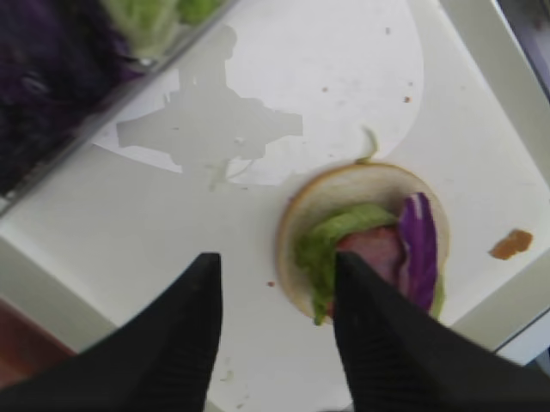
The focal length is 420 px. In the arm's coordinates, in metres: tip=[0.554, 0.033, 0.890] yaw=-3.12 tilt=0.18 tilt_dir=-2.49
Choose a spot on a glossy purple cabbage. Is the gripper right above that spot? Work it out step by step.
Glossy purple cabbage: pixel (417, 227)
Spot straight below the gripper: (249, 190)
Gap right in the image ~ 0.075 m
Gap up in the image ~ -0.012 m
Image right, in the arm's axes = (cos(yaw), sin(yaw)) = (cos(-3.12), sin(-3.12)) = (-1.000, -0.022)
Image up, in the arm's axes = (-sin(yaw), cos(yaw)) = (0.022, -1.000)
Move = gap right * image right + gap up * image up = 0.075 * (-1.000, -0.022) + (-0.012) * (0.022, -1.000) = (-0.075, 0.010) m
Goal = tip + move = (0.554, 0.033) + (-0.075, 0.010) = (0.479, 0.043) m
Distance to move = sqrt((-0.075)**2 + 0.010**2) = 0.076 m
Lined up (within 0.02 m)? 0.076 >= 0.02, so no
